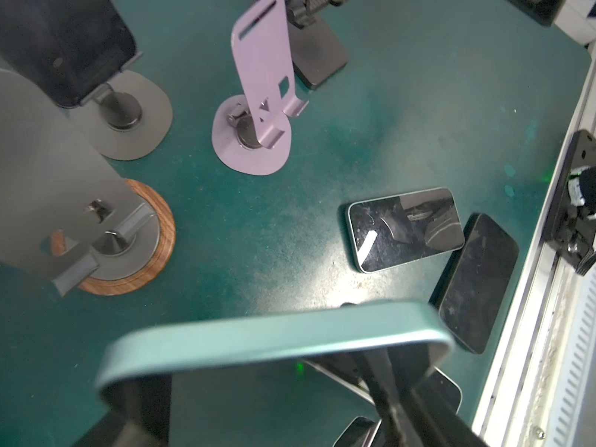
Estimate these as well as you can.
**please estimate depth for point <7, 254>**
11.0 cm.

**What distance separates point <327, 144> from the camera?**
29.0 cm.

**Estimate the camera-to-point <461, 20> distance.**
39.7 cm.

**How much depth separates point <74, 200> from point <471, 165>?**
22.9 cm.

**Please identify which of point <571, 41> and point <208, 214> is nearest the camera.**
Point <208, 214>.

